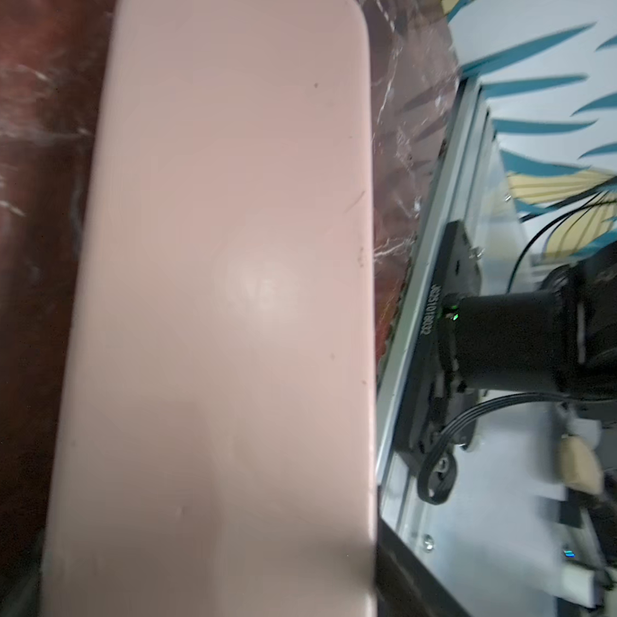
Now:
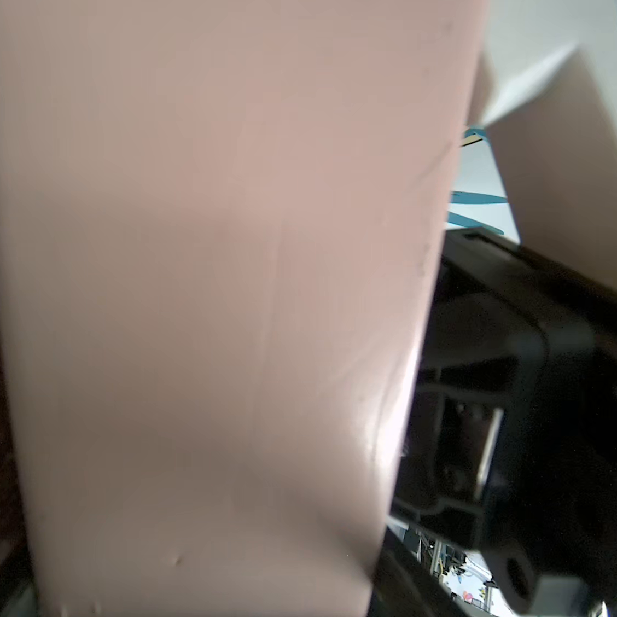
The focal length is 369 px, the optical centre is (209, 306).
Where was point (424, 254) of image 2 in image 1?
moved
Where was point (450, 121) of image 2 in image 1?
moved
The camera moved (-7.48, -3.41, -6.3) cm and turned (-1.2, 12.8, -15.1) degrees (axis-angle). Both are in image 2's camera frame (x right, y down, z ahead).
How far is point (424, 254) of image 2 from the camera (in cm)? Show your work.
Same point in image 1: it moved, so can't triangulate
Depth: about 5.3 cm
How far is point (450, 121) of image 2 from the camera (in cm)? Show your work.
Same point in image 1: it moved, so can't triangulate
Depth: about 4.9 cm
